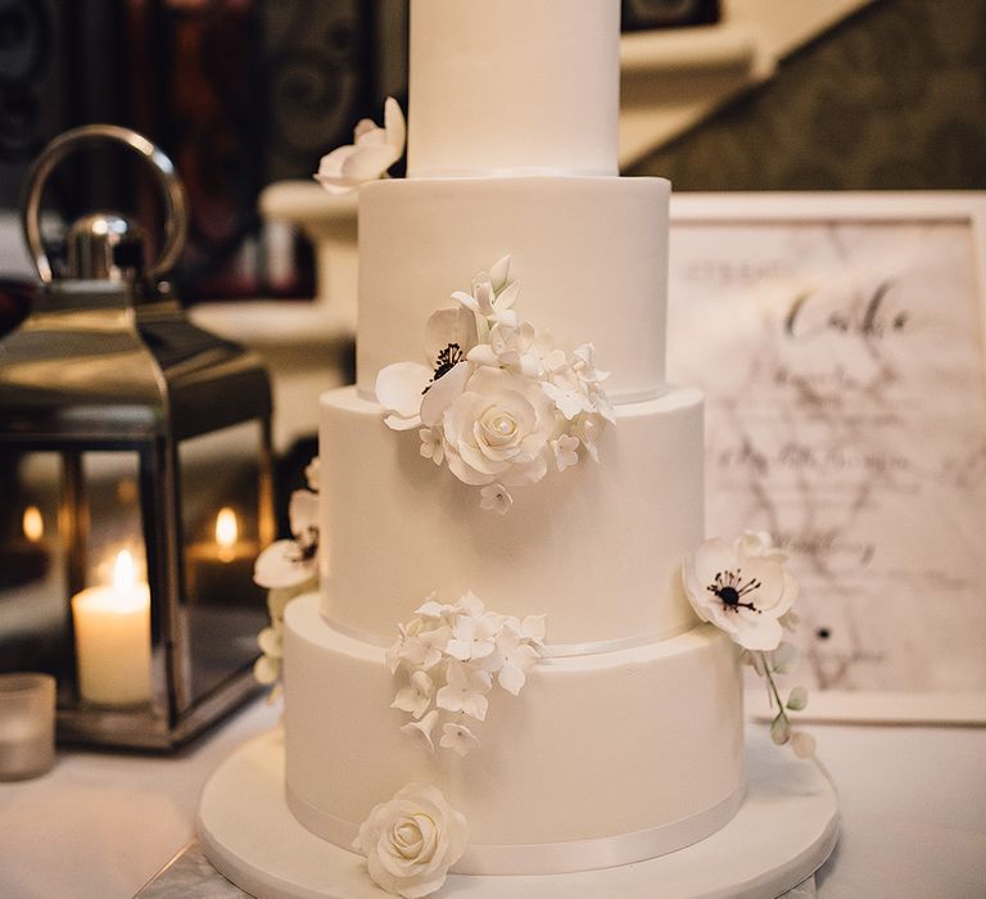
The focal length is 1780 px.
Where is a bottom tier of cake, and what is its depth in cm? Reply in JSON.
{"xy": [530, 755], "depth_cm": 113.3}
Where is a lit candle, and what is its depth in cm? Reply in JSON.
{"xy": [114, 638], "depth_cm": 137.7}
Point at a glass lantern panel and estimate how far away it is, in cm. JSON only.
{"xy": [222, 552], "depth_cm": 146.3}
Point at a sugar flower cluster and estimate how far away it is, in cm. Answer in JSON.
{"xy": [497, 394], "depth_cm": 108.6}
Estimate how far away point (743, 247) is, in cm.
156.4
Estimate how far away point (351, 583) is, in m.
1.196
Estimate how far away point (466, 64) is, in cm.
116.9
